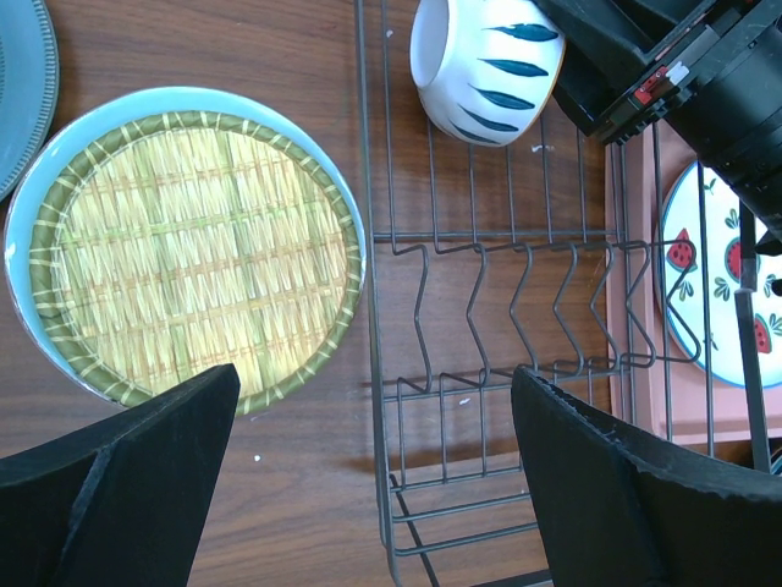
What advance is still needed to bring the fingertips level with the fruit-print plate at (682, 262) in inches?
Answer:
7.7
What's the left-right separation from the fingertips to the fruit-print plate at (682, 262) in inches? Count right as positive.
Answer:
+9.5
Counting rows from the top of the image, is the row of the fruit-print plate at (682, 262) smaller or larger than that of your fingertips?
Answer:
smaller
